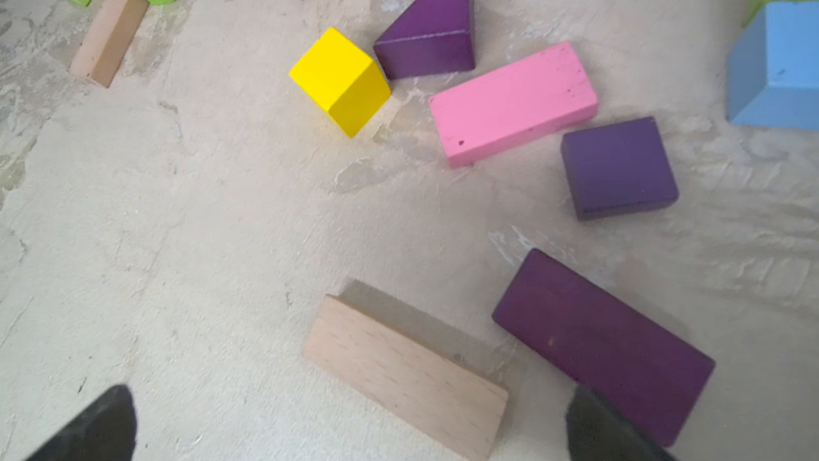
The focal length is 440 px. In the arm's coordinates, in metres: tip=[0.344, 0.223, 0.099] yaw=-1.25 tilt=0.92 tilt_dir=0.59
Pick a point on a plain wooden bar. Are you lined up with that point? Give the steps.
Plain wooden bar: pixel (422, 386)
Going straight down, the gripper lands at: (421, 403)
Gap right in the image: about 0.001 m
Gap up in the image: about 0.005 m
Image right, in the arm's axes = (cos(yaw), sin(yaw)) = (cos(-1.25), sin(-1.25)) = (0.315, -0.949)
Image up, in the arm's axes = (-sin(yaw), cos(yaw)) = (0.949, 0.315)
Move = gap right * image right + gap up * image up = 0.001 * (0.315, -0.949) + 0.005 * (0.949, 0.315) = (0.005, 0.001) m
Goal = tip + move = (0.344, 0.223) + (0.005, 0.001) = (0.349, 0.224) m
Distance to move = sqrt(0.005^2 + 0.001^2) = 0.005 m
Lined up (within 0.02 m)? 0.005 < 0.02, so yes
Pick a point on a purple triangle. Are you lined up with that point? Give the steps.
Purple triangle: pixel (426, 43)
Going straight down, the gripper lands at: (421, 403)
Gap right in the image: about 0.013 m
Gap up in the image: about 0.133 m
Image right, in the arm's axes = (cos(yaw), sin(yaw)) = (cos(-1.25), sin(-1.25)) = (0.315, -0.949)
Image up, in the arm's axes = (-sin(yaw), cos(yaw)) = (0.949, 0.315)
Move = gap right * image right + gap up * image up = 0.013 * (0.315, -0.949) + 0.133 * (0.949, 0.315) = (0.130, 0.030) m
Goal = tip + move = (0.344, 0.223) + (0.130, 0.030) = (0.474, 0.253) m
Distance to move = sqrt(0.130^2 + 0.030^2) = 0.133 m
Lined up (within 0.02 m)? 0.133 >= 0.02, so no
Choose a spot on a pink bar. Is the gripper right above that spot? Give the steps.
Pink bar: pixel (522, 102)
Going straight down, the gripper lands at: (421, 403)
Gap right in the image: about 0.049 m
Gap up in the image: about 0.104 m
Image right, in the arm's axes = (cos(yaw), sin(yaw)) = (cos(-1.25), sin(-1.25)) = (0.315, -0.949)
Image up, in the arm's axes = (-sin(yaw), cos(yaw)) = (0.949, 0.315)
Move = gap right * image right + gap up * image up = 0.049 * (0.315, -0.949) + 0.104 * (0.949, 0.315) = (0.114, -0.014) m
Goal = tip + move = (0.344, 0.223) + (0.114, -0.014) = (0.458, 0.209) m
Distance to move = sqrt(0.114^2 + (-0.014)^2) = 0.115 m
Lined up (within 0.02 m)? 0.115 >= 0.02, so no
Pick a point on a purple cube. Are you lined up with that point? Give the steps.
Purple cube: pixel (617, 168)
Going straight down, the gripper lands at: (421, 403)
Gap right in the image: about 0.077 m
Gap up in the image: about 0.073 m
Image right, in the arm's axes = (cos(yaw), sin(yaw)) = (cos(-1.25), sin(-1.25)) = (0.315, -0.949)
Image up, in the arm's axes = (-sin(yaw), cos(yaw)) = (0.949, 0.315)
Move = gap right * image right + gap up * image up = 0.077 * (0.315, -0.949) + 0.073 * (0.949, 0.315) = (0.094, -0.050) m
Goal = tip + move = (0.344, 0.223) + (0.094, -0.050) = (0.438, 0.173) m
Distance to move = sqrt(0.094^2 + (-0.050)^2) = 0.106 m
Lined up (within 0.02 m)? 0.106 >= 0.02, so no
